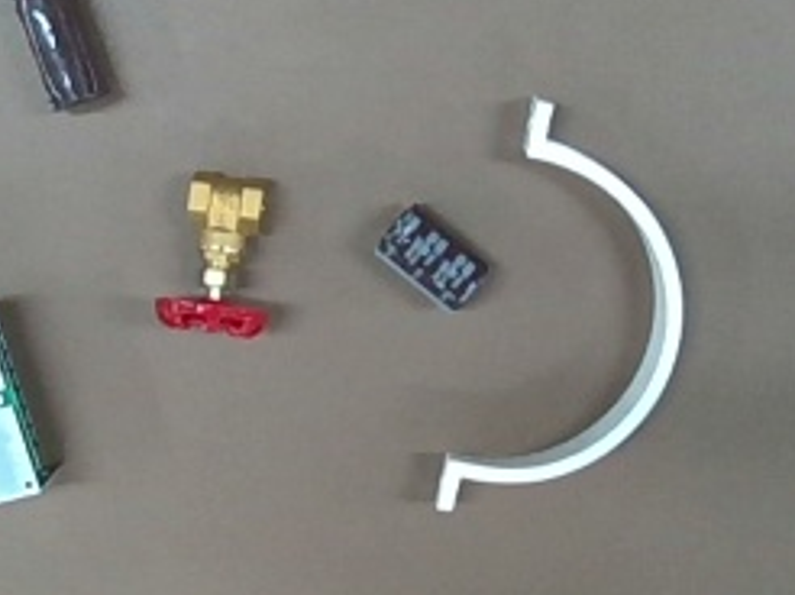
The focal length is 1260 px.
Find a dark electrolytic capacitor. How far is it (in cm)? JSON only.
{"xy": [53, 11], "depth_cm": 56.0}
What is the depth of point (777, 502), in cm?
61.4
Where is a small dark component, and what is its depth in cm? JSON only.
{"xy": [421, 247], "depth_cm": 57.3}
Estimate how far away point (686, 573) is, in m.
0.62
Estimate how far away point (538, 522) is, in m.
0.62
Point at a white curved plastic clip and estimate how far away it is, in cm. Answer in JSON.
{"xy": [576, 451], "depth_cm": 59.0}
